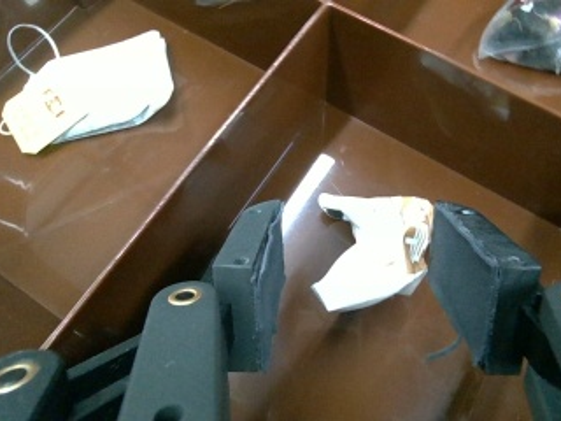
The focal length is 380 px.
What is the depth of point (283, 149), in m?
0.144
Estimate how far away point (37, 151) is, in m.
0.144
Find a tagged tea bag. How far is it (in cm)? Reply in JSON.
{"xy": [83, 93], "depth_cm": 14.9}
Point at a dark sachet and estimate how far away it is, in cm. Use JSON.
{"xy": [556, 34], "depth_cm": 15.2}
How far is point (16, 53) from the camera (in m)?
0.159
